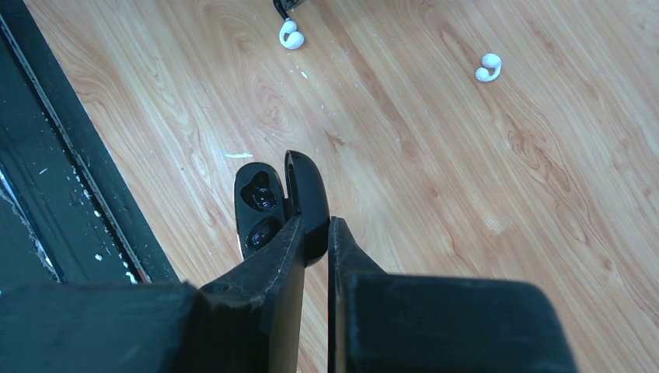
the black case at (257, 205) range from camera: 15.4 centimeters
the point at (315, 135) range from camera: 33.6 centimeters
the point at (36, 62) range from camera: 34.6 centimeters
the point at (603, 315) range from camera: 32.1 centimeters
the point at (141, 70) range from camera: 34.2 centimeters
